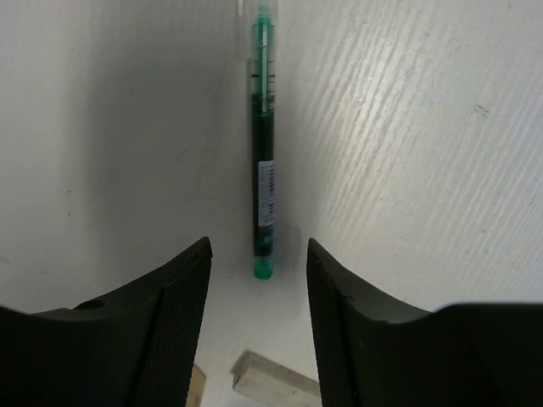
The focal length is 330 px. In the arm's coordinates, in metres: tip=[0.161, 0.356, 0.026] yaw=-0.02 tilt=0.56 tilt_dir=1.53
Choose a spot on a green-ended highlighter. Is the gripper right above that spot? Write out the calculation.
Green-ended highlighter: at (263, 13)
Where the gripper would land: (258, 241)
Gap right in the picture ~ 0.003 m
Gap up in the picture ~ 0.094 m
Picture right, in the arm's axes = (cos(yaw), sin(yaw)) = (cos(-0.02), sin(-0.02)) = (1.000, -0.020)
Picture up, in the arm's axes = (-sin(yaw), cos(yaw)) = (0.020, 1.000)
Move = gap right * picture right + gap up * picture up = 0.003 * (1.000, -0.020) + 0.094 * (0.020, 1.000) = (0.005, 0.094) m
Goal = tip + move = (0.161, 0.356) + (0.005, 0.094) = (0.166, 0.450) m
Length of the move = sqrt(0.005**2 + 0.094**2) = 0.094 m
Lined up (within 0.02 m)? 0.094 >= 0.02, so no
